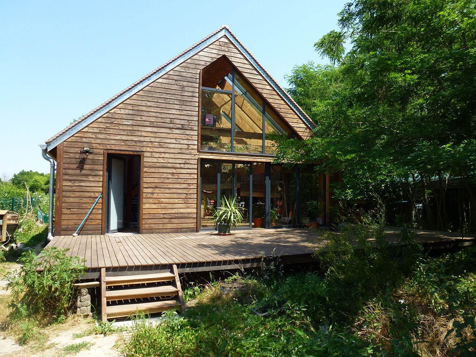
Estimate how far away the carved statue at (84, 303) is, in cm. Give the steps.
Opposite edges: (84, 288), (84, 315)
Real size ≈ 36.3 cm
Size in pixels = 315 - 288 = 27 px
Focal length ≈ 320 px
Depth = focal length × real size / size in pixels = 320 × 36.3 / 27 = 430.2 cm
